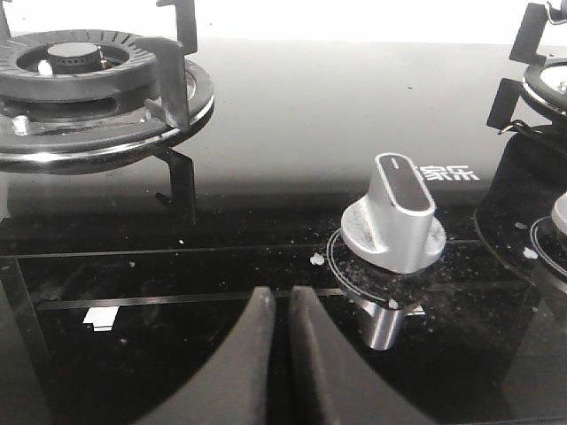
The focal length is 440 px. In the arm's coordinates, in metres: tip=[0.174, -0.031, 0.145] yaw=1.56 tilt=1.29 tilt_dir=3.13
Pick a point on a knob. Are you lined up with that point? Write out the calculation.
Knob: pixel (391, 227)
Where the gripper would land, going straight down: (277, 395)
Error right in the image ≈ 0.041 m
Error up in the image ≈ 0.051 m
Image right, in the arm's axes = (cos(yaw), sin(yaw)) = (cos(1.56), sin(1.56)) = (0.011, 1.000)
Image up, in the arm's axes = (-sin(yaw), cos(yaw)) = (-1.000, 0.011)
Move = error right · image right + error up · image up = 0.041 · (0.011, 1.000) + 0.051 · (-1.000, 0.011) = (-0.051, 0.042) m
Goal = tip + move = (0.174, -0.031) + (-0.051, 0.042) = (0.123, 0.011) m
Distance to move = √((-0.051)² + 0.042²) = 0.066 m
Lined up (within 0.02 m)? 0.066 ≥ 0.02, so no
